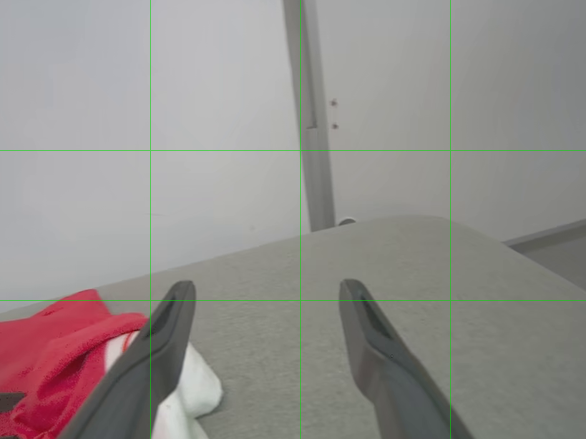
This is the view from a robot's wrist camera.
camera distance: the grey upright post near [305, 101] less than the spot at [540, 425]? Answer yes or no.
no
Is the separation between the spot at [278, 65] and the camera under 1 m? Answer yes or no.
yes
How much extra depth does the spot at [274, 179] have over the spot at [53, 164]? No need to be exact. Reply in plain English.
It's 0.11 m farther away.
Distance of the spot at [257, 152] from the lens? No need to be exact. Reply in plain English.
Looks like 0.53 m.
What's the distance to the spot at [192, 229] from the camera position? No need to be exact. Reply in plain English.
0.54 m or so.
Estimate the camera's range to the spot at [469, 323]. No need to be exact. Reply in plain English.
Its depth is about 0.28 m.
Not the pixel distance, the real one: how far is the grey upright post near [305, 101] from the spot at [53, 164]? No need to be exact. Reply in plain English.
About 0.38 m, straight-line.
